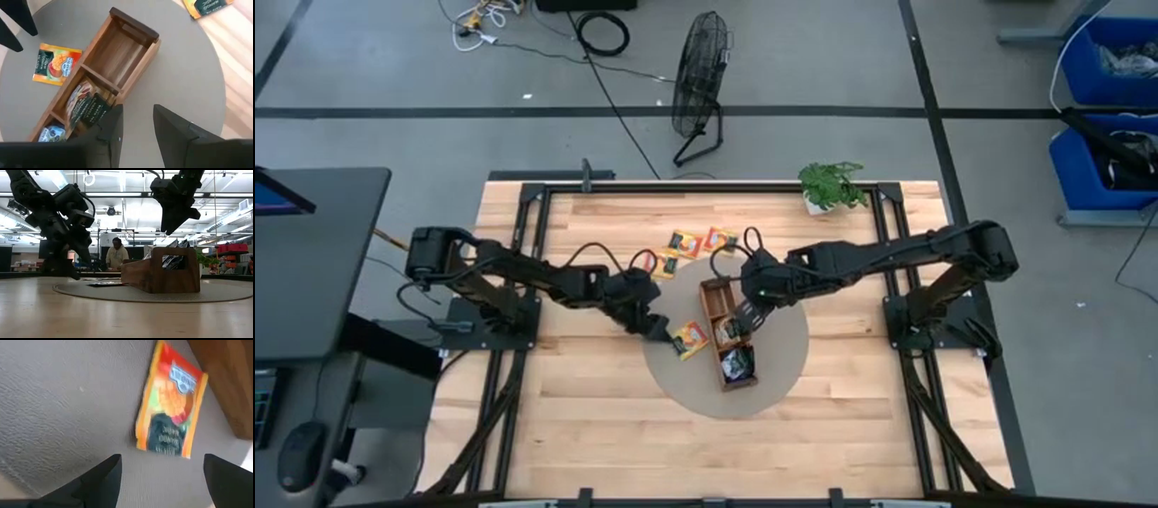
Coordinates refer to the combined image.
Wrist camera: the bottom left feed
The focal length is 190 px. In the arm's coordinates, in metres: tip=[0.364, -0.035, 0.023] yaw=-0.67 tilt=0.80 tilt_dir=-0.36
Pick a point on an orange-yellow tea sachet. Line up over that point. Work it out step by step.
Orange-yellow tea sachet: at (171, 400)
Going straight down, the gripper lands at: (134, 455)
Gap right in the image: about 0.026 m
Gap up in the image: about 0.037 m
Image right, in the arm's axes = (cos(yaw), sin(yaw)) = (cos(-0.67), sin(-0.67)) = (0.784, -0.621)
Image up, in the arm's axes = (-sin(yaw), cos(yaw)) = (0.621, 0.784)
Move = gap right * image right + gap up * image up = 0.026 * (0.784, -0.621) + 0.037 * (0.621, 0.784) = (0.043, 0.013) m
Target = tip + move = (0.364, -0.035) + (0.043, 0.013) = (0.407, -0.022) m
Length of the move = sqrt(0.043^2 + 0.013^2) = 0.045 m
Lined up before moving (within 0.02 m)? 0.045 >= 0.02, so no
